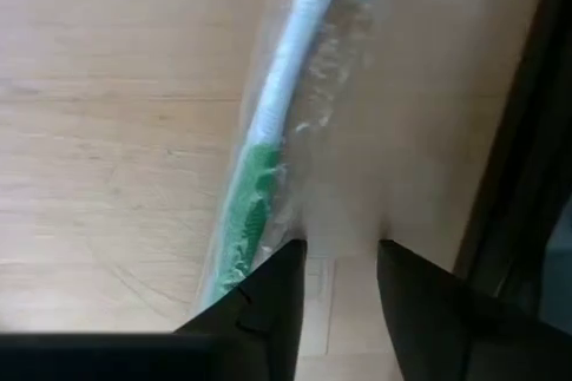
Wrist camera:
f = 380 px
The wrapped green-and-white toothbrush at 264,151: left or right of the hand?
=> Left
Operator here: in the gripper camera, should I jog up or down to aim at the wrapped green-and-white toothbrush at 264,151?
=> Up
